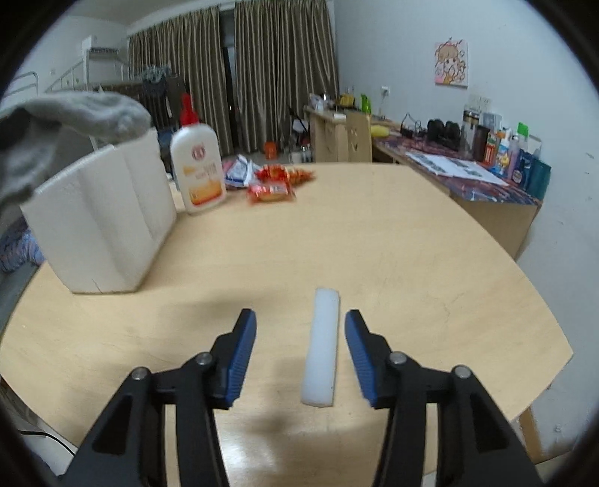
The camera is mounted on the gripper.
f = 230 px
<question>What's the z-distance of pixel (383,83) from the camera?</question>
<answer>1494 millimetres.</answer>
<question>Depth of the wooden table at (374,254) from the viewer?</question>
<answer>258 millimetres.</answer>
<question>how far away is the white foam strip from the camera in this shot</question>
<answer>168 millimetres.</answer>
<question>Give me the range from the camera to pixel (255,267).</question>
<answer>247 millimetres.</answer>
